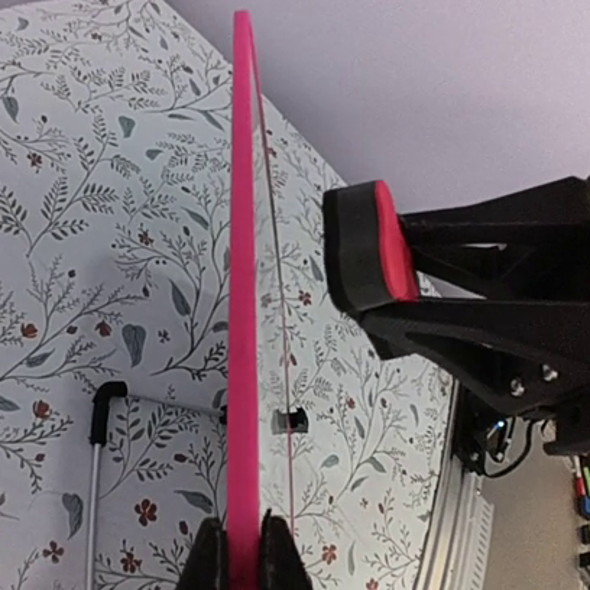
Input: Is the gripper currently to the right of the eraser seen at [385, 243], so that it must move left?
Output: no
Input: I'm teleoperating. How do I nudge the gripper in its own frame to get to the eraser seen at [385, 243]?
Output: 3.8 cm right; 4.2 cm up; 6.0 cm forward
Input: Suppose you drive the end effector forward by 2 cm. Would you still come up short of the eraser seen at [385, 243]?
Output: yes
